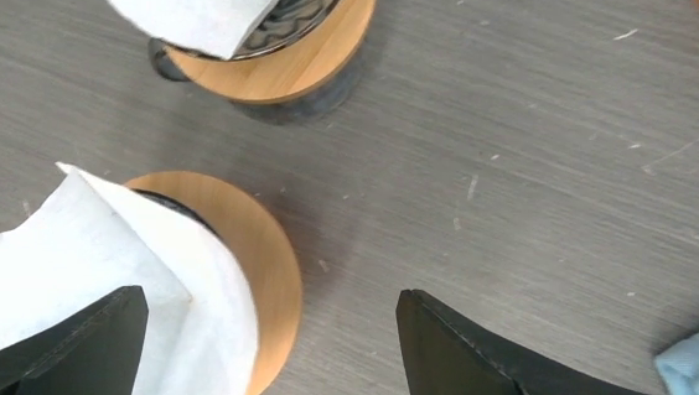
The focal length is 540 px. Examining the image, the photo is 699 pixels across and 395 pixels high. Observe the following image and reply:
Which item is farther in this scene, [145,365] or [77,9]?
[77,9]

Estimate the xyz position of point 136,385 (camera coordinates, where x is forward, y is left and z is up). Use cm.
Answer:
(16.0, 6.8, -6.0)

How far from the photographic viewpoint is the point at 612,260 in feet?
1.220

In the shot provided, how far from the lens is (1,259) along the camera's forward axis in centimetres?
16.1

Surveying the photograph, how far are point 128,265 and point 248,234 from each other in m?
0.084

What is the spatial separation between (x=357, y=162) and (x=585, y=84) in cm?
15.6

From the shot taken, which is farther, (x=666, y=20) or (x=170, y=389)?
(x=666, y=20)

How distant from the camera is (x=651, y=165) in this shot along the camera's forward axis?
37.4 centimetres

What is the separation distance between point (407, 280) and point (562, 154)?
0.131 m

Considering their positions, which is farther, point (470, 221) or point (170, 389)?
point (470, 221)

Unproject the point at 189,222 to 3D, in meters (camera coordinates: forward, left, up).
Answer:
(0.164, 0.051, -0.008)

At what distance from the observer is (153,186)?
9.57 inches

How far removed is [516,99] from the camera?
0.380 metres

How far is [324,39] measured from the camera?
10.99 inches

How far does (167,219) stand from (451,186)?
0.822 feet

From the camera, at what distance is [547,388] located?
3.15 inches

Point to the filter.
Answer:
[131, 242]

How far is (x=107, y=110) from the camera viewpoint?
39.1 centimetres

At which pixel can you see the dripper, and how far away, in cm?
(268, 279), 23.9 cm
